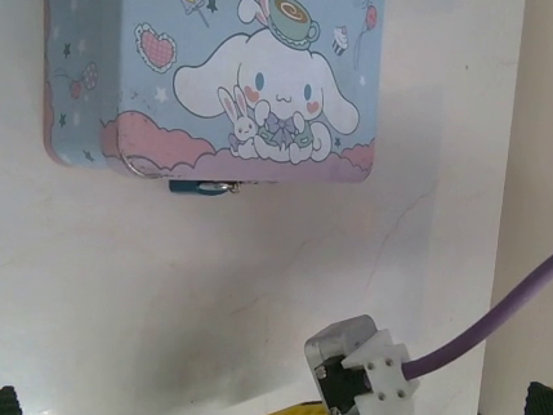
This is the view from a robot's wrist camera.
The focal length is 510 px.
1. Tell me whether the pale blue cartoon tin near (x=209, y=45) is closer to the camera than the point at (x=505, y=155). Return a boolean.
True
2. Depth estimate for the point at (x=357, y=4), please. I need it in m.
About 0.286 m
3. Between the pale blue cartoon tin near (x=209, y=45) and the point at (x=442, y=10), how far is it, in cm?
About 38.4 cm
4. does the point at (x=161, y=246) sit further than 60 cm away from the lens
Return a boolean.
False
